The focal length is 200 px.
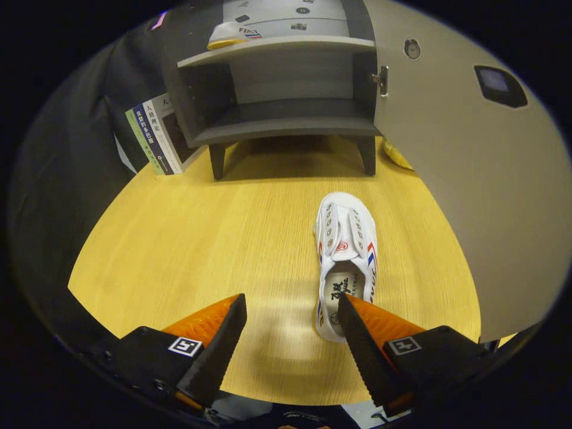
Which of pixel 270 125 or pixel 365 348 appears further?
pixel 270 125

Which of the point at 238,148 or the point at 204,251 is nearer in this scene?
the point at 204,251

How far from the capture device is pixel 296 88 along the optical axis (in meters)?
0.420

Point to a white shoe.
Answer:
[345,250]

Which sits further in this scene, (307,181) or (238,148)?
(238,148)

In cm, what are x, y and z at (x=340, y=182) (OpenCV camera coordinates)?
(10.4, -7.1, 36.1)

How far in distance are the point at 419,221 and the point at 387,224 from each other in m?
0.064

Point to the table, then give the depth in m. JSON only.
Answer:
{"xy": [177, 238], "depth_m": 0.317}

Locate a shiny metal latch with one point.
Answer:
(383, 80)

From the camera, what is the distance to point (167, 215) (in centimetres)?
35.8

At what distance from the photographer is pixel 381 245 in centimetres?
26.1

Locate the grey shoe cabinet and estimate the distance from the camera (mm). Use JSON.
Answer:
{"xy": [279, 119], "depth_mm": 325}

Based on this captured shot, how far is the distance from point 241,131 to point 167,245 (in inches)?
10.40

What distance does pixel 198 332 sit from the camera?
0.083 m

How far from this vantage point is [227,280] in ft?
0.846

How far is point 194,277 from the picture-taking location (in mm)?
263

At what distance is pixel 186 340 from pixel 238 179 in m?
0.382

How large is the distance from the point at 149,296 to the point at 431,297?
1.431 feet

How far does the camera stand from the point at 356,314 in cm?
10.5

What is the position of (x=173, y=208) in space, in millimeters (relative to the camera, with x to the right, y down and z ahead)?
(-242, -16, 370)

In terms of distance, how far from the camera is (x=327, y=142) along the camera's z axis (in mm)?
469
